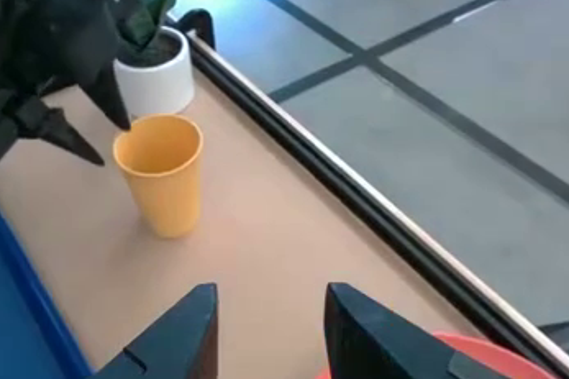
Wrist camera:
<question>On screen, relative to the white pot at pixel column 158, row 91, is the cup up or down?</question>
<answer>Down.</answer>
<question>Does the cup span less than 3 centimetres in width?</question>
<answer>No.</answer>
<question>Which way sideways should the cup move so that it sits halfway across the photo horizontally?</question>
<answer>Right.</answer>
<question>Would the white pot at pixel column 158, row 91 need to be nudged right or left to be horizontally centred in the image?</question>
<answer>Right.</answer>
